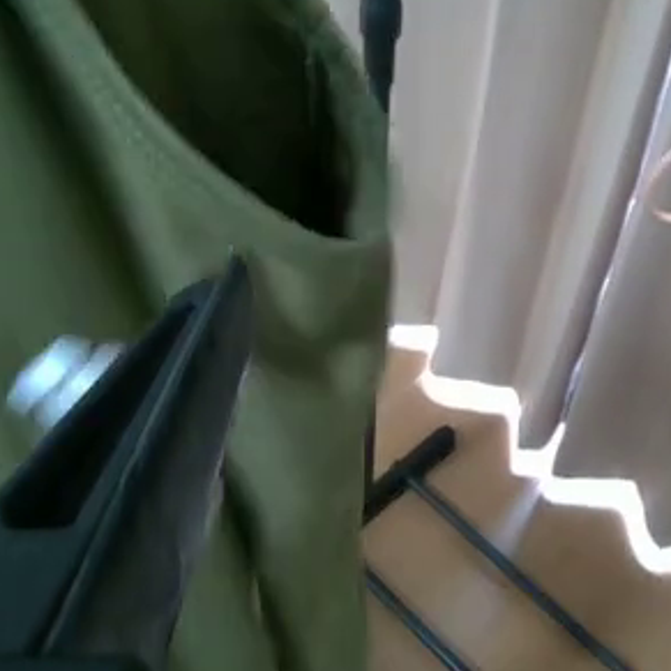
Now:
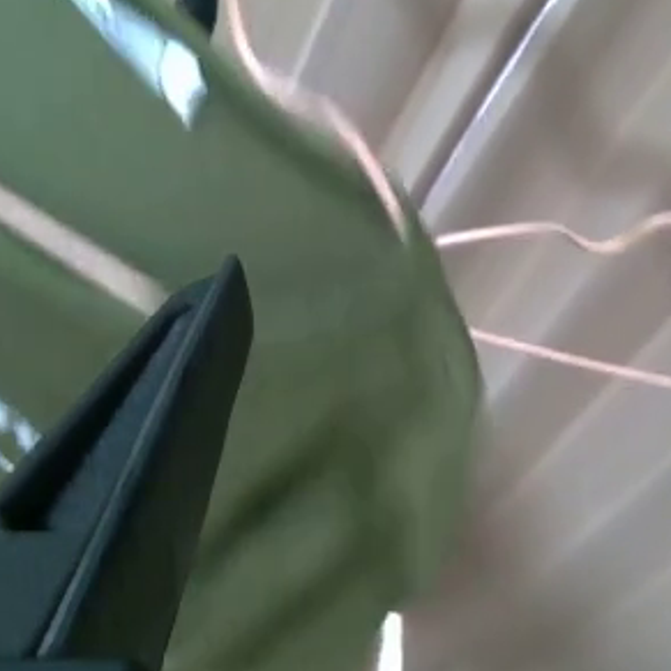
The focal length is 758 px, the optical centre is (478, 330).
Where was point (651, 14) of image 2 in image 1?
out of view
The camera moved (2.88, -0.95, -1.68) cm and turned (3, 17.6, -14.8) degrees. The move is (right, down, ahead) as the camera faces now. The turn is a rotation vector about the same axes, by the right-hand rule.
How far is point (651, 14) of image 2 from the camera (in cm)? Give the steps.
Match in image 1: out of view, so can't triangulate
Depth ≈ 58.3 cm
